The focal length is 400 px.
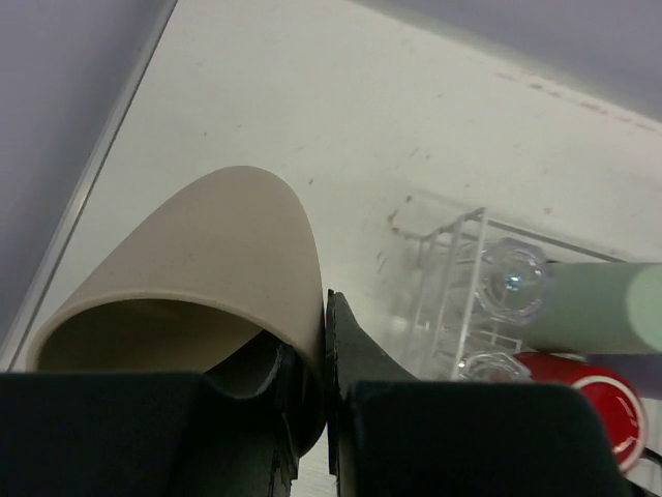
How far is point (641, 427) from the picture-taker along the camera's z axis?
28.9 cm

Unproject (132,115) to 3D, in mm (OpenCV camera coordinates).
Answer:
(-210, -140, 410)

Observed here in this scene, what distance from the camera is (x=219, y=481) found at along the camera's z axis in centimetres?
5.0

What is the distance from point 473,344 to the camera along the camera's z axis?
0.394 meters

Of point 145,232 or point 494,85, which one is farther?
point 494,85

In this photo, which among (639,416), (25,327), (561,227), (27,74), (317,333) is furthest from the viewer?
(561,227)

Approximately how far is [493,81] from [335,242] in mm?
269

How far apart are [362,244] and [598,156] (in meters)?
0.305

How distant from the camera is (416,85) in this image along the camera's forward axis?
454 millimetres

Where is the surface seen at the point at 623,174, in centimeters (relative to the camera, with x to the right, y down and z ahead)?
(33.9, -9.2, 47.3)

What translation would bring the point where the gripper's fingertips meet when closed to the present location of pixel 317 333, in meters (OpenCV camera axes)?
(0.003, -0.002, -0.037)

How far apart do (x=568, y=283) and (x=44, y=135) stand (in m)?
0.477

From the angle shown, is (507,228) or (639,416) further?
(507,228)

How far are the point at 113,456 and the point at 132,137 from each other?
17.46 inches

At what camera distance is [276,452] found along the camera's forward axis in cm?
7.5

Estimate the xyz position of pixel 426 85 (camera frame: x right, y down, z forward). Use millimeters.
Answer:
(101, -189, 456)

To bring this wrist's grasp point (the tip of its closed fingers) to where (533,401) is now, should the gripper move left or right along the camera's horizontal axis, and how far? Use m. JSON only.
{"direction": "right", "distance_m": 0.024}

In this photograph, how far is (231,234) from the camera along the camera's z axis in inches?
4.55

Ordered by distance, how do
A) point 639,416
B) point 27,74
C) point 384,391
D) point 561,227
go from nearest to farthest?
point 384,391
point 639,416
point 27,74
point 561,227

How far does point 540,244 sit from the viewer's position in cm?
44.6

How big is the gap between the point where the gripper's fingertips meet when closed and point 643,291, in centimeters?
24.2

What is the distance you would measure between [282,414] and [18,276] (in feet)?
1.386

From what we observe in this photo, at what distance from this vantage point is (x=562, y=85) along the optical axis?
48.0 centimetres

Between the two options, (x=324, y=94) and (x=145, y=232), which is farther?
(x=324, y=94)

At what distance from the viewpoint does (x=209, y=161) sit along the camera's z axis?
0.414m

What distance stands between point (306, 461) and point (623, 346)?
288 millimetres

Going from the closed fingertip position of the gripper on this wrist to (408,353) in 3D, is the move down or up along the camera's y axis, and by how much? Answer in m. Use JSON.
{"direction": "down", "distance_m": 0.080}
